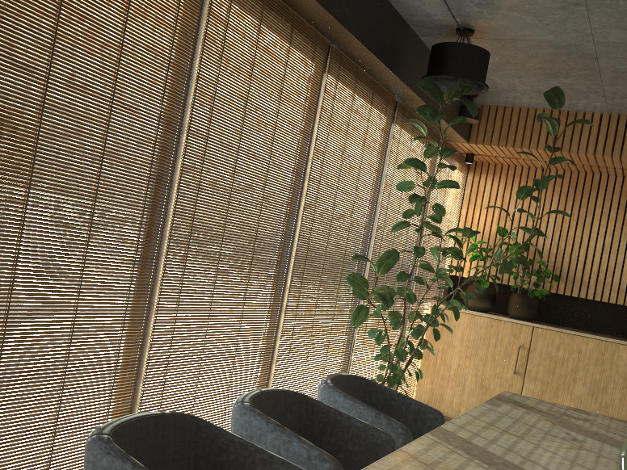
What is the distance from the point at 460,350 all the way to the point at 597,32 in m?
4.06

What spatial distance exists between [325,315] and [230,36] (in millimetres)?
2482

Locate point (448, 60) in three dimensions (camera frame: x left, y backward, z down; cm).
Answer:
(-100, -537, -129)

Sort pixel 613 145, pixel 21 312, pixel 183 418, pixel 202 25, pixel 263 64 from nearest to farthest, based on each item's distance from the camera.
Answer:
pixel 183 418 < pixel 21 312 < pixel 202 25 < pixel 263 64 < pixel 613 145

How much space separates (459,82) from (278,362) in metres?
2.46

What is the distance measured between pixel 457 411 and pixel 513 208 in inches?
98.4

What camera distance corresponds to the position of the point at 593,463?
10.1 ft

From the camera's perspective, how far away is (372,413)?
368 cm

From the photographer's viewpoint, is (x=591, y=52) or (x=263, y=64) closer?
(x=263, y=64)

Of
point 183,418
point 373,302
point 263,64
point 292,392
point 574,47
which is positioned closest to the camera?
point 183,418

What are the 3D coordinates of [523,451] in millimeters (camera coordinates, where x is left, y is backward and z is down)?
(-902, -3060, 933)

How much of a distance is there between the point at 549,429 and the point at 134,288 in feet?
7.40

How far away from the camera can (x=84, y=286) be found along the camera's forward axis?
3200mm

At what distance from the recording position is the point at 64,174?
300cm

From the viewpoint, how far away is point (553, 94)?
588cm

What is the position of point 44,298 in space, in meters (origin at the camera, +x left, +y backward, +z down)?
(1.13, -2.99, 0.27)

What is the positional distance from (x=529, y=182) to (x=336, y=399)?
559 cm

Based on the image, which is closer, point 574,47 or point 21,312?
point 21,312

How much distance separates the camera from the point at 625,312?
819cm

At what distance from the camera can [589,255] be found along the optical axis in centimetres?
822

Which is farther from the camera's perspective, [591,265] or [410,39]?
[591,265]

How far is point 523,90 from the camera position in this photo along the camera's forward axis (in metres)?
6.93

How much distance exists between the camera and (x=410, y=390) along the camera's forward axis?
813 centimetres
